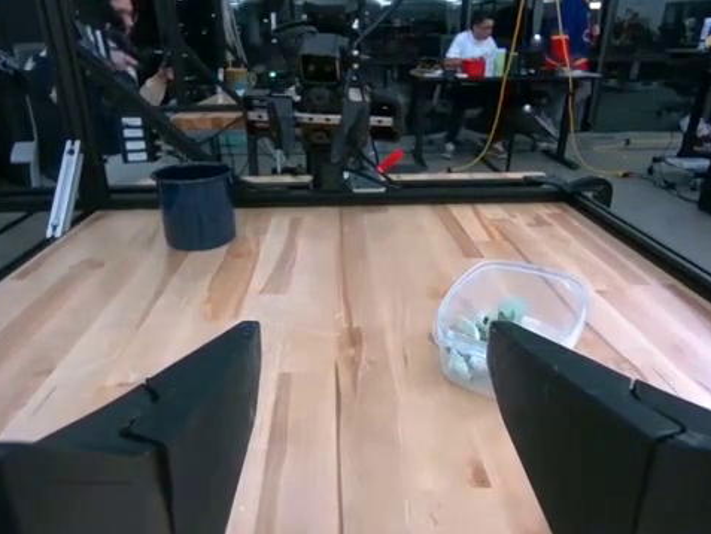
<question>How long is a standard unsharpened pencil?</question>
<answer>A standard unsharpened pencil is about 19 centimetres long.</answer>
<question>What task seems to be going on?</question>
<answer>A robot seems to be about to handle the containers on the table or the small items in one of them.</answer>
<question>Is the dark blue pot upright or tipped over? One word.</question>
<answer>Upright</answer>
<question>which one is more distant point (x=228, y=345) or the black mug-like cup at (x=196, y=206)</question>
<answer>I think the black mug-like cup at (x=196, y=206).</answer>
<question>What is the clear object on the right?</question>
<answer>It is a see-through plastic container with small pale items in it.</answer>
